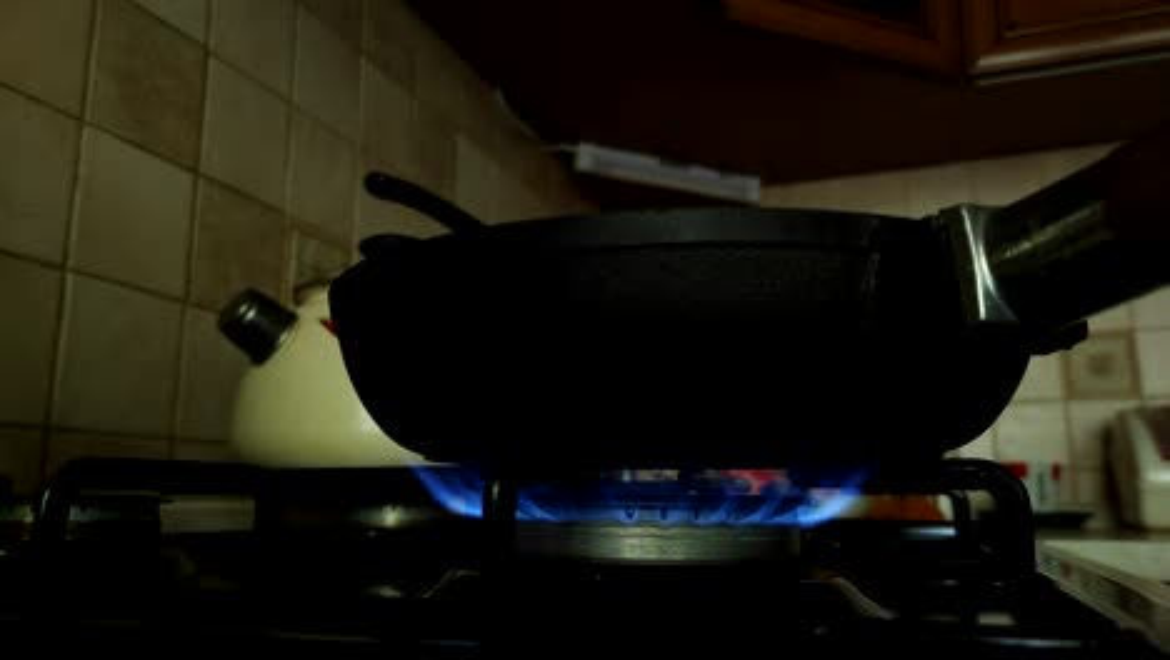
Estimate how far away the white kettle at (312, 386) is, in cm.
61.8
